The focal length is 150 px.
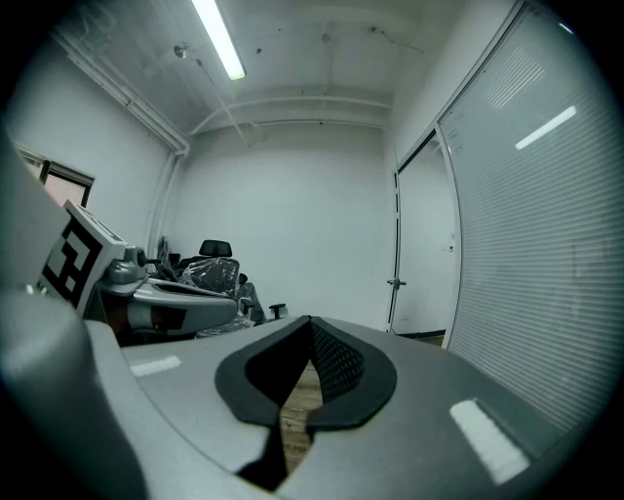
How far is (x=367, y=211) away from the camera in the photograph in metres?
1.742

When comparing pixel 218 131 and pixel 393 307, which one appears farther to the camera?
pixel 218 131

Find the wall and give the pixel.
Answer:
(526, 244)

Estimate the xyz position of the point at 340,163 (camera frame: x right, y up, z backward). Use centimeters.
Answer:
(38.1, 114.2, -182.4)

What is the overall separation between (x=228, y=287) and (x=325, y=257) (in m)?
1.086

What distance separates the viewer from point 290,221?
1801mm

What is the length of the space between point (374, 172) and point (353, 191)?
0.444 meters

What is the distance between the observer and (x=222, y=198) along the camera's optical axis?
189.0cm

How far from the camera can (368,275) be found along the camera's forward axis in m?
1.667

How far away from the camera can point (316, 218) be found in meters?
1.782

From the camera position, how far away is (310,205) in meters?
1.800

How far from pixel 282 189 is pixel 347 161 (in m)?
0.971

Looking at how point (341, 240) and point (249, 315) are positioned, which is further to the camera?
point (341, 240)

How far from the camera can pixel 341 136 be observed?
1.858 meters

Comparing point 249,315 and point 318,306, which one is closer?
point 249,315

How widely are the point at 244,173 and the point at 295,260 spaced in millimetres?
1475

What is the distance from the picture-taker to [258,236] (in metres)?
1.810

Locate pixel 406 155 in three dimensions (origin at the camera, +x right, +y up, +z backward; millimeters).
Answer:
(965, 950, -1227)
